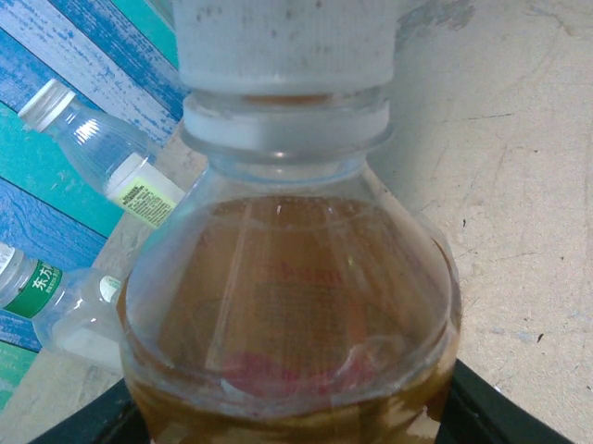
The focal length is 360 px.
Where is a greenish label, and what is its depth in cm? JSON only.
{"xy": [42, 284], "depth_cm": 25.4}
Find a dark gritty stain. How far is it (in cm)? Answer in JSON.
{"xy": [437, 13], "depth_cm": 39.5}
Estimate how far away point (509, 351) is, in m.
0.179
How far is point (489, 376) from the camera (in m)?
0.177
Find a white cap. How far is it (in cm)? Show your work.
Pixel: (42, 110)
Edges: (28, 123), (66, 86)
Apparent size = √((66 - 28)² + (123 - 86)²) = 53 px
Actual size ≈ 3.9 cm
Distance from the camera = focal length · actual size / apparent size = 360 · 3.9 / 53 = 26.5 cm
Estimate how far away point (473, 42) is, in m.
0.332
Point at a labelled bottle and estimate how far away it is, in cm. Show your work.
Pixel: (69, 305)
Edges: (49, 349), (70, 272)
Apparent size = √((70 - 49)² + (349 - 272)²) = 80 px
Actual size ≈ 6.2 cm
Distance from the camera = focal length · actual size / apparent size = 360 · 6.2 / 80 = 27.9 cm
